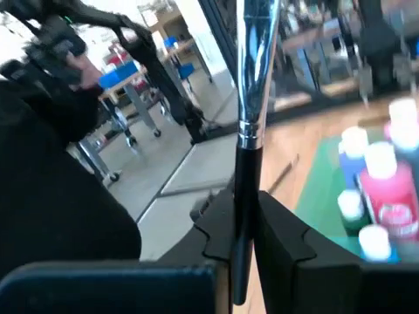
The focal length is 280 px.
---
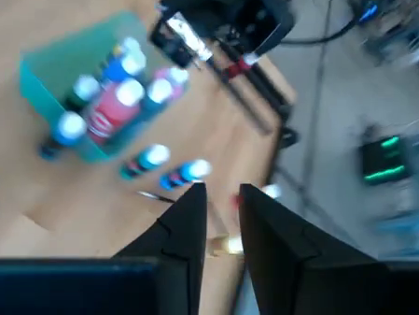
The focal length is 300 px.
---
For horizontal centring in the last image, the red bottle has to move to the right.
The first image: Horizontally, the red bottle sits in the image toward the right.
